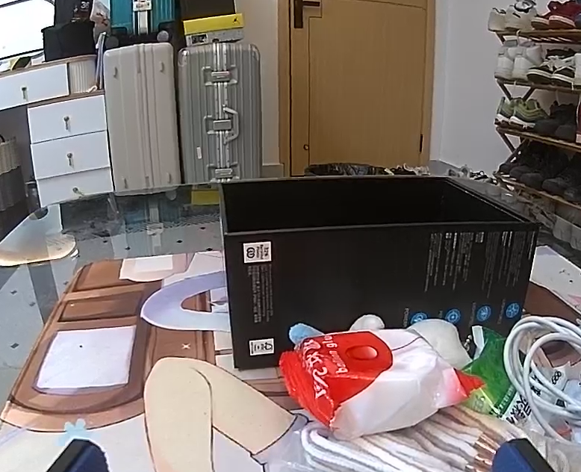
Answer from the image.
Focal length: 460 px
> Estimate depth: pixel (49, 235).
Looks like 47 centimeters.
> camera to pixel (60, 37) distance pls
The camera is 165 centimeters from pixel (60, 37).
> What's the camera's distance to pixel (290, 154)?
Estimated at 257 centimeters.
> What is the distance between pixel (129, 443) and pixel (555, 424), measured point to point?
Estimated: 19 centimeters.
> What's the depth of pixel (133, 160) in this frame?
About 186 centimeters from the camera.
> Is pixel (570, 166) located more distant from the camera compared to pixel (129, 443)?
Yes.
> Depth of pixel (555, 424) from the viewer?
17 centimeters or so.
